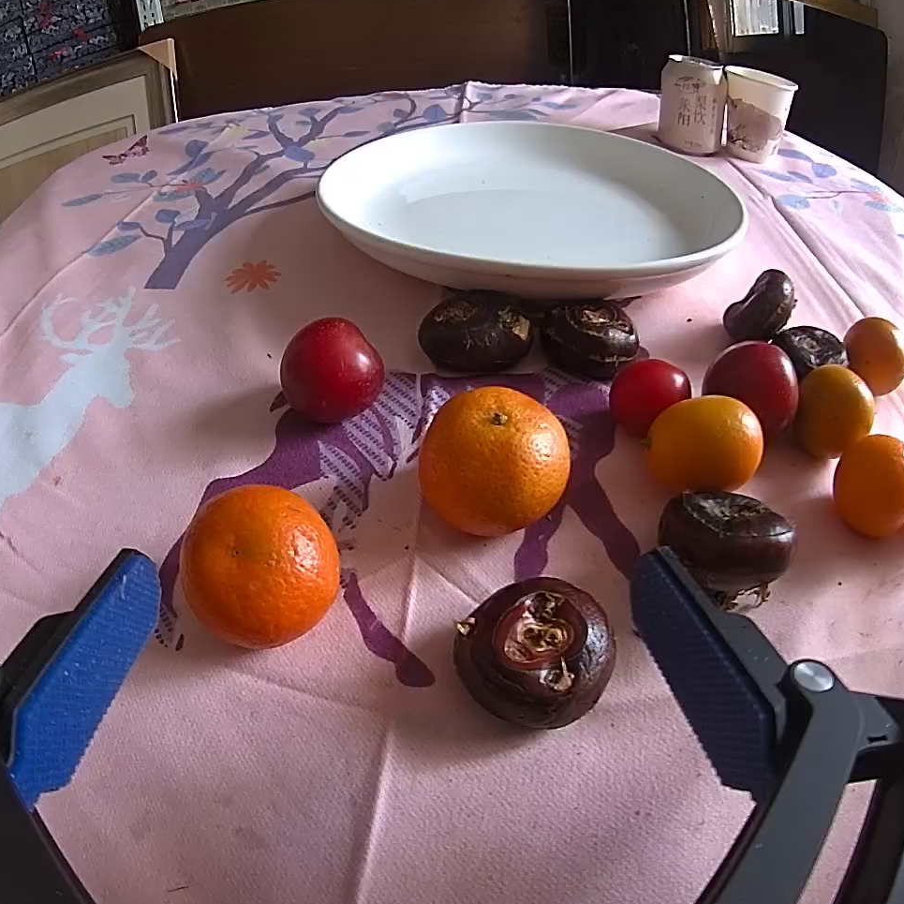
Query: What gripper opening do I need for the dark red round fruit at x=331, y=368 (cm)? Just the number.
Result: 3.7
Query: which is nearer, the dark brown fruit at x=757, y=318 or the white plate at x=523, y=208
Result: dark brown fruit
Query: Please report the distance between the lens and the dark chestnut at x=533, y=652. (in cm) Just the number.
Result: 12.7
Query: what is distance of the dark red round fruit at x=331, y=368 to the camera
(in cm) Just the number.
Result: 20.5
